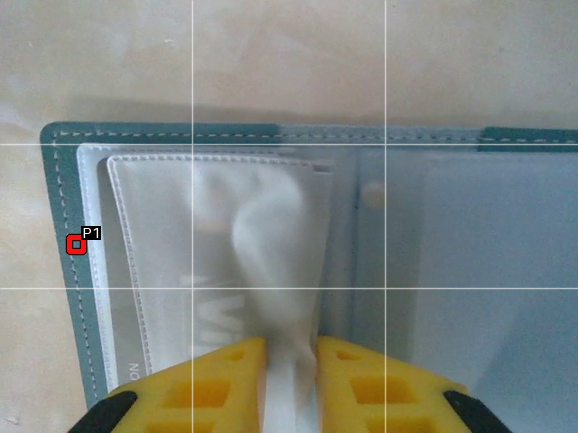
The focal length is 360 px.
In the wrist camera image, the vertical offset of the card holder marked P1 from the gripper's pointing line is 2.5 cm up.
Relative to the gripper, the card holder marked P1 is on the left.
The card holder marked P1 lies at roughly 9.5 cm from the camera.
